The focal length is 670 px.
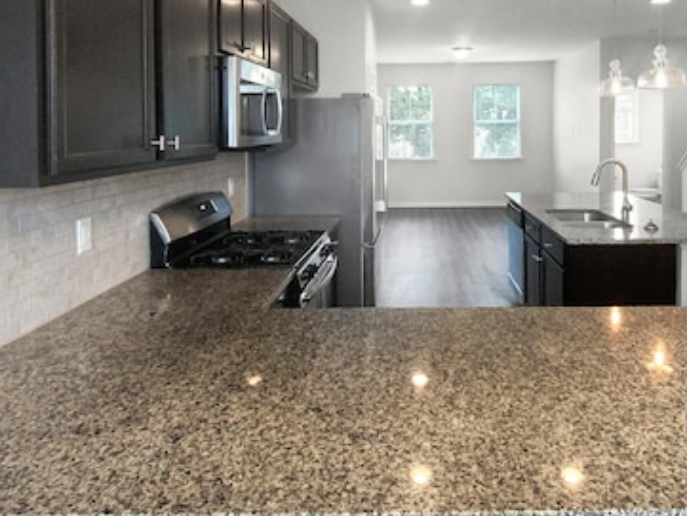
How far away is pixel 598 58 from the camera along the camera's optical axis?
27.6 feet

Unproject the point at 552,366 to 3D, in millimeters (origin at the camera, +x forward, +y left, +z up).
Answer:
(1418, -453, -233)

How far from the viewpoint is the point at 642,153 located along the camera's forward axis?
10.6 metres

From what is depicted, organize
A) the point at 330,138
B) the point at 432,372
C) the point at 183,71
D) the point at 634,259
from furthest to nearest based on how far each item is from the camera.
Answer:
the point at 330,138 → the point at 634,259 → the point at 183,71 → the point at 432,372

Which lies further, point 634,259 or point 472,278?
point 472,278

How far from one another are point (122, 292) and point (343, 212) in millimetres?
2149

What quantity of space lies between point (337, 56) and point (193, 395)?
4400 millimetres

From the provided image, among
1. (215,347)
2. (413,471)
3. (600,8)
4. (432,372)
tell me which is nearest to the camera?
(413,471)

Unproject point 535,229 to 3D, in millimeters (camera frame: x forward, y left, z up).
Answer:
(4268, -1267, 189)

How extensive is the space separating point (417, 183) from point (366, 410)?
10.7 metres

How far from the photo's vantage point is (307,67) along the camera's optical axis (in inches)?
180

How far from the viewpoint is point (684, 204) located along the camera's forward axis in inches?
263

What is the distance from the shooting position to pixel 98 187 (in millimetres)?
2339

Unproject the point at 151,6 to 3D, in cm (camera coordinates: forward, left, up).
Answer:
(194, 55, 73)

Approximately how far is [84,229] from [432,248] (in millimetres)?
5860

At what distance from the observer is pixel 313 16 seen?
209 inches

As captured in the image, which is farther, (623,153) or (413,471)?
(623,153)

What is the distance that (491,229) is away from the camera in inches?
359

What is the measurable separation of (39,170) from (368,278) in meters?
3.39

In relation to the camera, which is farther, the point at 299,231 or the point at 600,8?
the point at 600,8

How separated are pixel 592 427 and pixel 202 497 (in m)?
0.63

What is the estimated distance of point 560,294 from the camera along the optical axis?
3.45 metres

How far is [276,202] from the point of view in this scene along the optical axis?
437 centimetres
